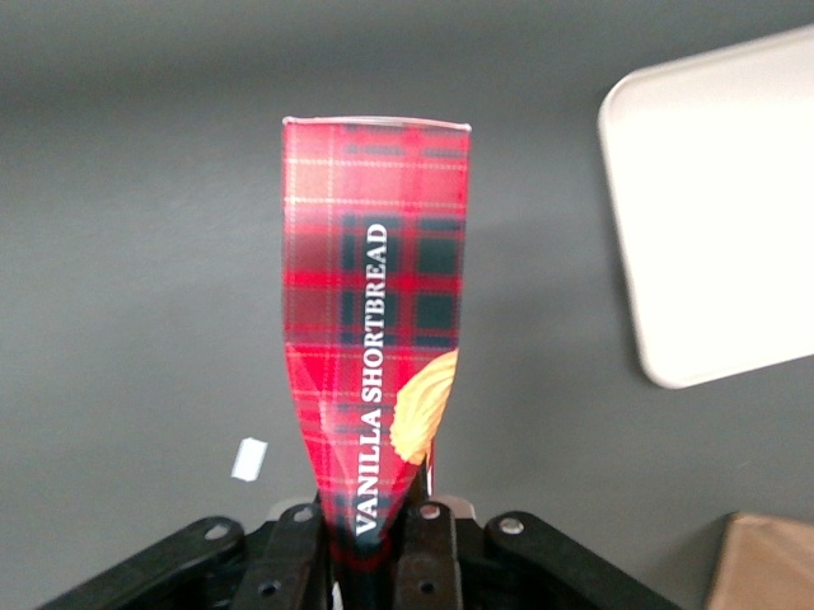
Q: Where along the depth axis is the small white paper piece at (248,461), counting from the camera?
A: 42.9 centimeters or so.
